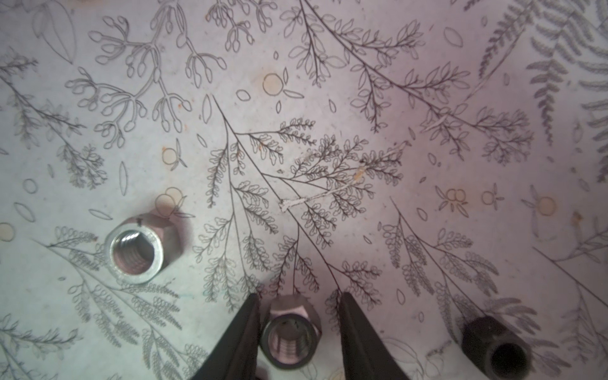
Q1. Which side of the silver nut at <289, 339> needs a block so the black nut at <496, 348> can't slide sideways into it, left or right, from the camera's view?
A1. right

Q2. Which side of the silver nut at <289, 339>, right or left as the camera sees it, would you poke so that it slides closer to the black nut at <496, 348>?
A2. left

